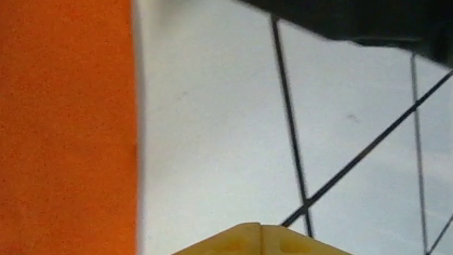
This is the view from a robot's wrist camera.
In the camera picture, the jaws need to travel toward the paper @ (15,154) by going up.
Centering the tool tip on the paper @ (15,154) calls for a sideways translation of 4.8 centimetres left.
